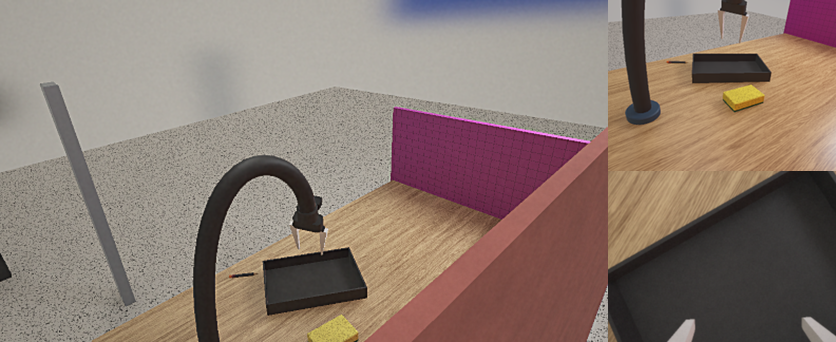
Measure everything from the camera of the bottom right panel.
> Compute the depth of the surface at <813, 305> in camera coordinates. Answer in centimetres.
~25.1 centimetres
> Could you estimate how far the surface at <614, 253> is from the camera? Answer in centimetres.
~29.5 centimetres
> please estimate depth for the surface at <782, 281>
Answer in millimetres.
~258 millimetres
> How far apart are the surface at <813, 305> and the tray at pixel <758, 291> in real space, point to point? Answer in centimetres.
~6.6 centimetres
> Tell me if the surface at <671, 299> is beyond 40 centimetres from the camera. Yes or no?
No
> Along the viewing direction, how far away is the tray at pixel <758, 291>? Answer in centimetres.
~26.1 centimetres
